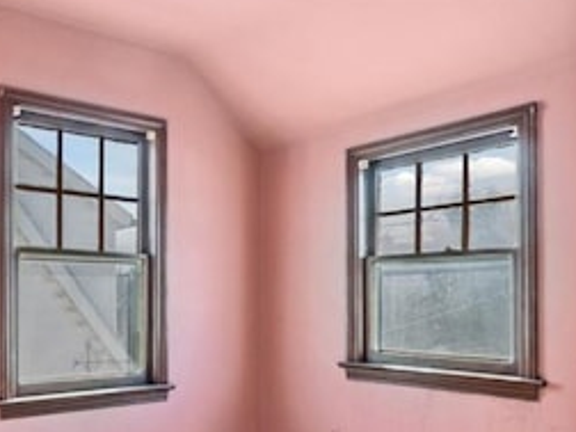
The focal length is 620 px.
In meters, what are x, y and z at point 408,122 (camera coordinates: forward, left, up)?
(3.53, -0.55, 0.45)

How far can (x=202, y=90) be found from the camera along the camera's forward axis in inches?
149

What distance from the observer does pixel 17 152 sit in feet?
9.57

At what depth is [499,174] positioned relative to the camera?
10.9ft

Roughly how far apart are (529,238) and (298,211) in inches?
50.5

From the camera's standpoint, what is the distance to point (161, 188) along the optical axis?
3.49 m

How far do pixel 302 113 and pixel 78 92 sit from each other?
4.20 feet

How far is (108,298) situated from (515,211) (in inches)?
79.0

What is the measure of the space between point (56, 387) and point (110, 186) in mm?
1122

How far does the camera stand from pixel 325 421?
3.63 m

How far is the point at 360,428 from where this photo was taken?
3499 mm

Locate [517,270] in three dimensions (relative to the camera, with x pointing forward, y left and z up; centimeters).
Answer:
(313, -97, -27)

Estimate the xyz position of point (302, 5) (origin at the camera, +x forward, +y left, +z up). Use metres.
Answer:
(3.13, -0.02, 0.94)

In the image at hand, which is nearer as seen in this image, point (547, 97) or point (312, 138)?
point (547, 97)

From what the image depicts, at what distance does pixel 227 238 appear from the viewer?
12.7 feet

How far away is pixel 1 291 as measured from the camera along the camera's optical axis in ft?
8.75

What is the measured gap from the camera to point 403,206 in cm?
363

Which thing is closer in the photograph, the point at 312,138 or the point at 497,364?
the point at 497,364

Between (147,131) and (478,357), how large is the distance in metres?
2.04

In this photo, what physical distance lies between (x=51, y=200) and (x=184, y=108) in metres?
1.01
